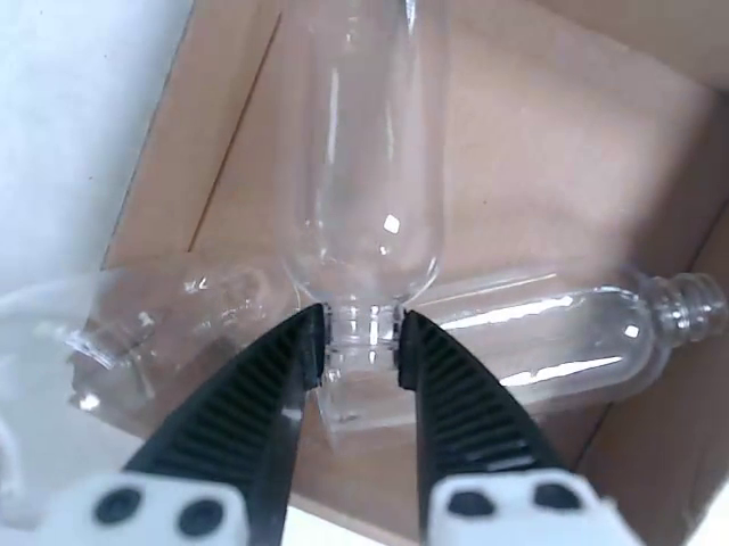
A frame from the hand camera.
<question>How far off is the surface at column 465, row 55 from whoever took this picture?</question>
<answer>16.3 cm</answer>
<question>How far off is the surface at column 44, row 471 from whoever took this picture?</question>
<answer>18.2 cm</answer>
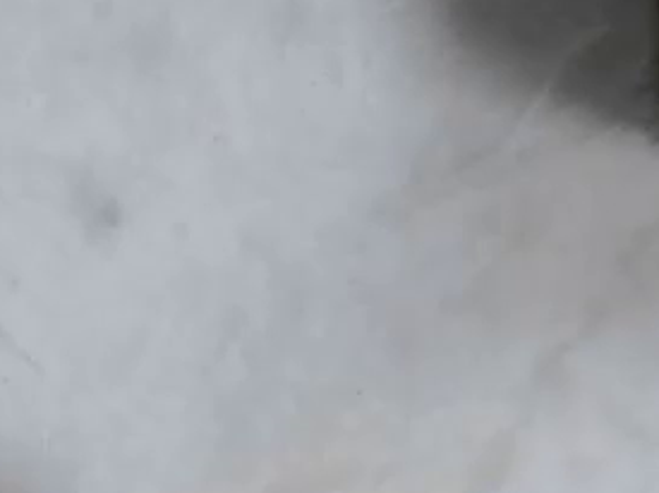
<question>How far off is the surface at column 612, row 259 from whoever took this picture?</question>
<answer>16.2 cm</answer>
<question>How far off is the surface at column 49, row 49 from whoever took this picture?</question>
<answer>16.1 cm</answer>
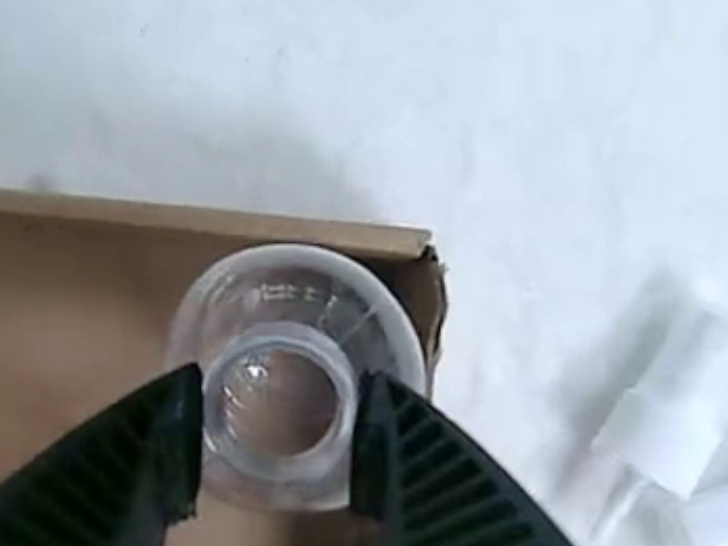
<question>How far off is the cardboard box at column 24, row 208 from whoever took this picture?</question>
<answer>17.7 cm</answer>
<question>How far off is the surface at column 124, row 185 from whoever took this picture?</question>
<answer>23.1 cm</answer>
